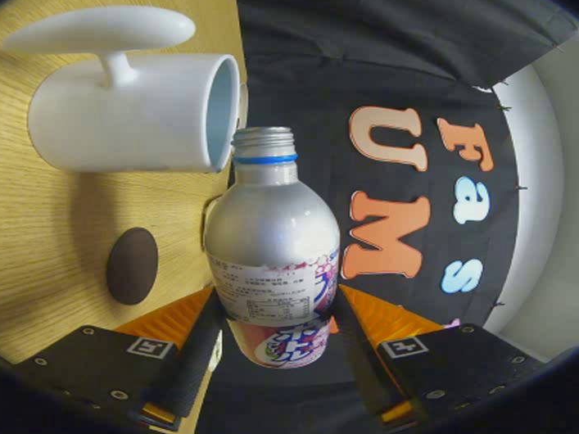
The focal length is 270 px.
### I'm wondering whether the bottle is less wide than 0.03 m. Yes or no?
no

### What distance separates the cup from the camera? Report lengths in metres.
around 0.088 m

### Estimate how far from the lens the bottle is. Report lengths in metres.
around 0.099 m

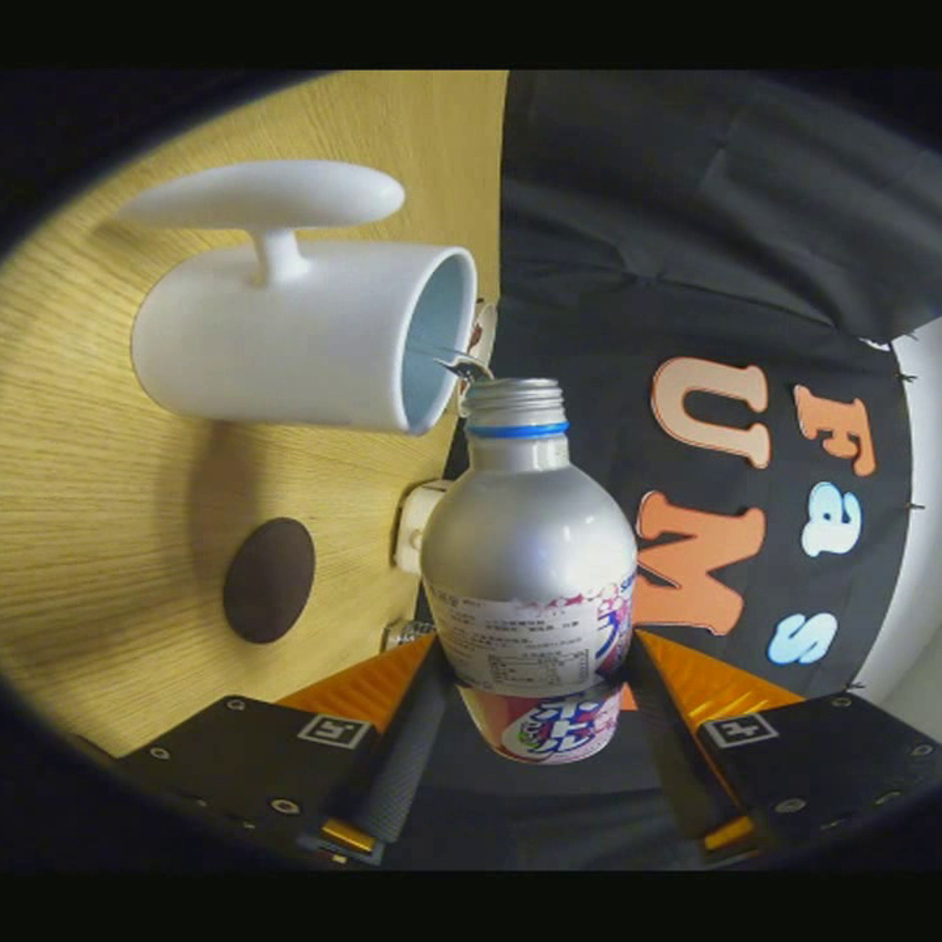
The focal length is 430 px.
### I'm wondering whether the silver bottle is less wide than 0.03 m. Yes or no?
no

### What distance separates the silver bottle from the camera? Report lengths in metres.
around 0.100 m

